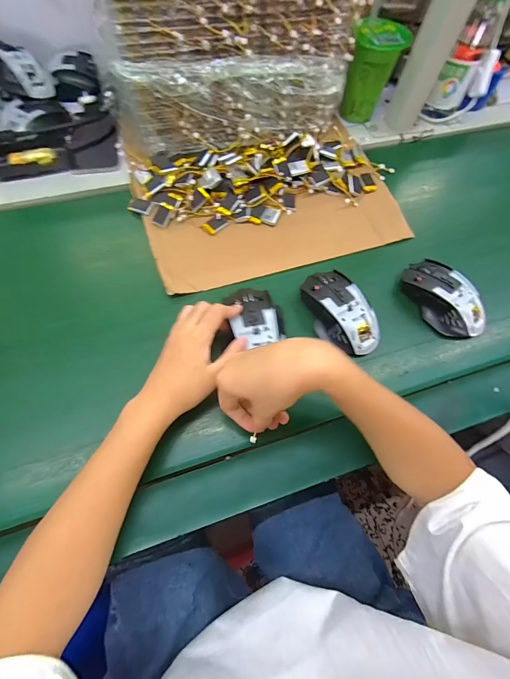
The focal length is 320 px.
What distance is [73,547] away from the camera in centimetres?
25.4

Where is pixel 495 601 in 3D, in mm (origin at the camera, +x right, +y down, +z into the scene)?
(172, 188, 231)

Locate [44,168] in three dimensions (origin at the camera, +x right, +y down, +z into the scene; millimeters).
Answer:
(-305, -249, 466)

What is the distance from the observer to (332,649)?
0.29 metres

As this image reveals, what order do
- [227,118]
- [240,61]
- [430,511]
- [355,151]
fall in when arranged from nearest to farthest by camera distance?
1. [430,511]
2. [240,61]
3. [227,118]
4. [355,151]

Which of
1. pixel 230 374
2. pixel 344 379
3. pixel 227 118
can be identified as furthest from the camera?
pixel 227 118

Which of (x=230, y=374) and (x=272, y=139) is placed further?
(x=272, y=139)

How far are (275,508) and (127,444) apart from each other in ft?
0.69

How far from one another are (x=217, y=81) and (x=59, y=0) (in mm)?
349

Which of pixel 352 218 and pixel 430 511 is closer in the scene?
pixel 430 511

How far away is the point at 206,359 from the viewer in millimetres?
313

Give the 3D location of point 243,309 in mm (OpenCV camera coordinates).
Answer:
(-13, -34, 367)

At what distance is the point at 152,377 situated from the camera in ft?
1.04

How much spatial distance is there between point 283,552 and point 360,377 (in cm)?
29.0

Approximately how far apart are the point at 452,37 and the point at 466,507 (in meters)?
0.60

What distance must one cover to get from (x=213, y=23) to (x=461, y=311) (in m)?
0.45

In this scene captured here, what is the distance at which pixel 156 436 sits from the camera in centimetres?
30.0

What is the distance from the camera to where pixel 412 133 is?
57.4 cm

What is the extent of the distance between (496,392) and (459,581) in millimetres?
209

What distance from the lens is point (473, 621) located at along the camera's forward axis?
258 millimetres

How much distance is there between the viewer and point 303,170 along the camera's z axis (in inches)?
18.86

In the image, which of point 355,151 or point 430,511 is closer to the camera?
point 430,511

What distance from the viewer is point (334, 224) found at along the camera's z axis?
0.48 meters
